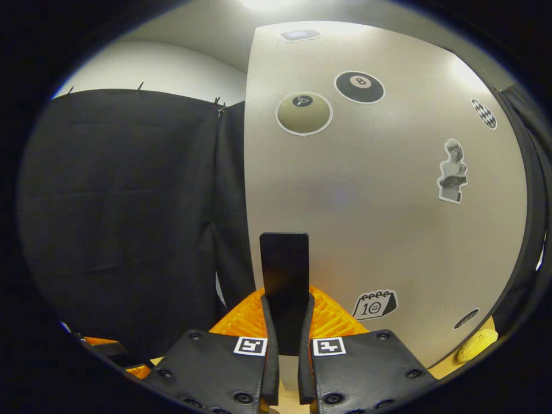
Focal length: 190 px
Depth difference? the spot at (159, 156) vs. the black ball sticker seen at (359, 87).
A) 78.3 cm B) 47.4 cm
A
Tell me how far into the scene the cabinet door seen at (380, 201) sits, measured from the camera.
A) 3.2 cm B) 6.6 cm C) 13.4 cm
C
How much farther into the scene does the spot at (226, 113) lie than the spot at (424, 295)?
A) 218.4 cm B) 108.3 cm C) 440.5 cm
B
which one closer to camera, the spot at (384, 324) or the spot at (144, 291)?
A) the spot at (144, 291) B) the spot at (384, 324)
B
